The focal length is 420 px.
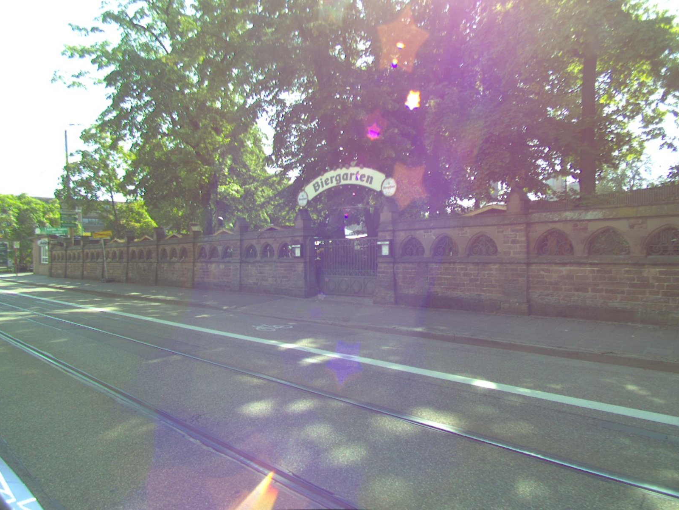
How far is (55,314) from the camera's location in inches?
458

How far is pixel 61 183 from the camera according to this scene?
28.4 metres

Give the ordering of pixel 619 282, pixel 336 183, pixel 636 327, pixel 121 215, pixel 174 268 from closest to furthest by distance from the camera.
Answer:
pixel 636 327, pixel 619 282, pixel 336 183, pixel 174 268, pixel 121 215

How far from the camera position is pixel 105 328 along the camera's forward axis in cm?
921

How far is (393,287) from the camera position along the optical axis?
1161cm

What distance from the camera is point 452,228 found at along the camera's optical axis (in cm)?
1063

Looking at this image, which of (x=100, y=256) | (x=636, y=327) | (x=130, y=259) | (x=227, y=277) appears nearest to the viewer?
(x=636, y=327)

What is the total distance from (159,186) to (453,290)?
1881 centimetres

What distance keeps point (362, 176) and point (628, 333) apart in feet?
24.8

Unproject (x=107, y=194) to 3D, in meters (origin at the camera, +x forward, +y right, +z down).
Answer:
(32.24, -17.94, -4.52)

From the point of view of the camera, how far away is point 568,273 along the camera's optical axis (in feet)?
29.2

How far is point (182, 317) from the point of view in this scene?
1108 cm

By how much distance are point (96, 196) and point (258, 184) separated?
11938 mm

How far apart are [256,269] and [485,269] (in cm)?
860

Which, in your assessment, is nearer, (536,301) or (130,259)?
(536,301)

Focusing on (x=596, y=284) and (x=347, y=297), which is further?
(x=347, y=297)

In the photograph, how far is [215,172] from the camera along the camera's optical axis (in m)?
21.5

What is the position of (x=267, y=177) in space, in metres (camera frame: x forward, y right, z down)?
(29.25, -4.99, -5.24)

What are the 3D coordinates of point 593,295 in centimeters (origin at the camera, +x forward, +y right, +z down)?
(861, 508, 79)

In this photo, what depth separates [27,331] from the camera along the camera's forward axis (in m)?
8.68

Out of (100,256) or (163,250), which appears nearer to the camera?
(163,250)

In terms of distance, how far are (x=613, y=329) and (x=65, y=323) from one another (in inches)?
464

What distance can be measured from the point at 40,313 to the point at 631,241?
15.1 meters
